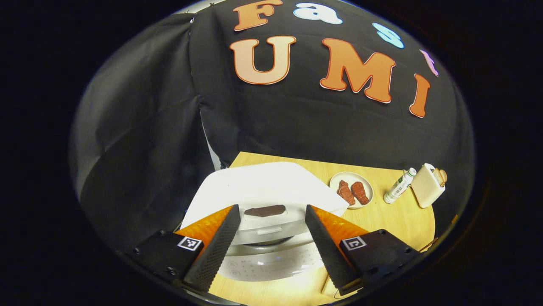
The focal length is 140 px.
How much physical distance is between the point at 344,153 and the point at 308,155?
0.712 feet

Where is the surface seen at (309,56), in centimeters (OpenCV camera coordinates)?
(16.9, -48.3, 42.5)

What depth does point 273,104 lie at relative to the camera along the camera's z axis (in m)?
0.643

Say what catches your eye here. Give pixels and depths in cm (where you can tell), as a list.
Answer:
- white rice cooker (263,191)
- small bottle (399,185)
- plate (351,189): 47.5 cm
- toaster (427,185)

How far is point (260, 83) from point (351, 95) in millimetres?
441

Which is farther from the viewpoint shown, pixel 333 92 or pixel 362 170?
pixel 362 170

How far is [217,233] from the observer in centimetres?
8.9

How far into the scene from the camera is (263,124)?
73.7cm

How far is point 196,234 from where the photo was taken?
0.081m

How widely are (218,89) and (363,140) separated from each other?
875 millimetres

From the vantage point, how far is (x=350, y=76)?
1.392 ft

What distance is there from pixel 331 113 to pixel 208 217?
2.134ft

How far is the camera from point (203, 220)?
0.352ft

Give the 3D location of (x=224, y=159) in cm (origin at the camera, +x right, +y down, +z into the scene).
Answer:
(-36.8, 4.6, 101.8)

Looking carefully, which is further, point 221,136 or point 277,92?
point 221,136

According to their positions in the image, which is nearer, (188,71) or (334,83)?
(334,83)

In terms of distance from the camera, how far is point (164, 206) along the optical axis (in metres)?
0.548

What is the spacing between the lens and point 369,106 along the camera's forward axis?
0.477m
